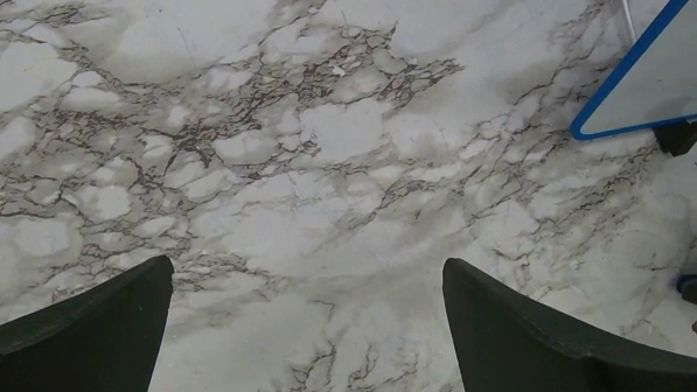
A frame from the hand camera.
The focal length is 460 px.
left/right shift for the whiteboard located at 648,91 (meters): right by 0.207
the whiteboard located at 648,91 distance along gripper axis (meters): 0.157
